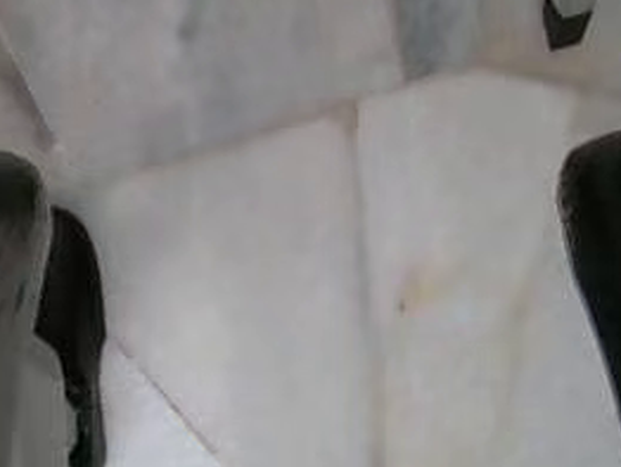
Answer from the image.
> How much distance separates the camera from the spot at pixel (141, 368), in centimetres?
65.5 centimetres
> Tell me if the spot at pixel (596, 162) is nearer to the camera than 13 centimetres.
yes
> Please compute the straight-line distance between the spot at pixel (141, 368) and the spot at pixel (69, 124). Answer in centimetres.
17.3 centimetres
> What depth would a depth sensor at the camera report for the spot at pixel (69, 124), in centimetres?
62.8 centimetres
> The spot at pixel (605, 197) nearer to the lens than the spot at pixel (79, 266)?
yes
